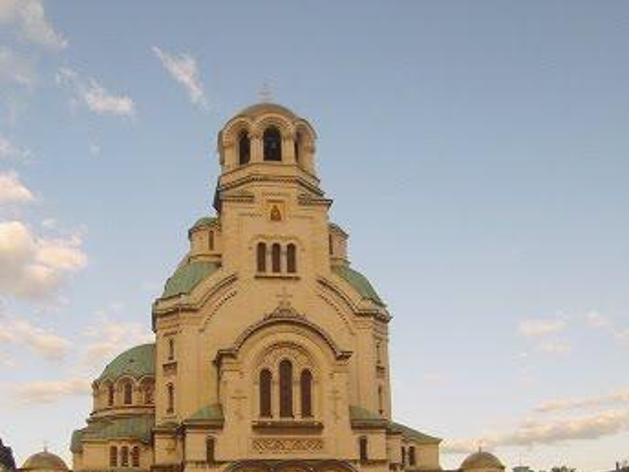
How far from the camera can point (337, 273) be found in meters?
69.0

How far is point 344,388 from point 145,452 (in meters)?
16.3

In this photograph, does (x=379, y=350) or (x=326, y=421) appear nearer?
(x=326, y=421)

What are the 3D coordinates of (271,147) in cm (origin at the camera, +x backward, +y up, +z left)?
(-6662, 567, 278)

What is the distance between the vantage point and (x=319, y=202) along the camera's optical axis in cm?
6422

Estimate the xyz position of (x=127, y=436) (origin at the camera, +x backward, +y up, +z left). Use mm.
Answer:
(-66726, -13169, 12341)

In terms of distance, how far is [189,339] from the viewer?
61023 mm

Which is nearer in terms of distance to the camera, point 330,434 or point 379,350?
point 330,434

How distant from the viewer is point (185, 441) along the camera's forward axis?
5678 cm

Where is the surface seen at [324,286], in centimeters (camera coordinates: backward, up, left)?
(-6369, -312, -61)

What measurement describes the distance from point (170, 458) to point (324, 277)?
1444 centimetres

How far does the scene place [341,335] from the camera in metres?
63.3

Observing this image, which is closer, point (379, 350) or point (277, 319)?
point (277, 319)

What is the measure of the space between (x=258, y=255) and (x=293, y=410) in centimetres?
1050

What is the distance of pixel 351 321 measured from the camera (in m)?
63.9

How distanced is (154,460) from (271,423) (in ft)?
28.7

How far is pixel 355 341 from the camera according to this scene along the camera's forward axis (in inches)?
2516

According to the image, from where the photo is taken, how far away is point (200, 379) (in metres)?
60.6

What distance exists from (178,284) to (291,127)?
12.5 metres

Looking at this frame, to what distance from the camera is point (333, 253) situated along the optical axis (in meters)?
73.9

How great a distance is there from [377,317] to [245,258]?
12.8 meters
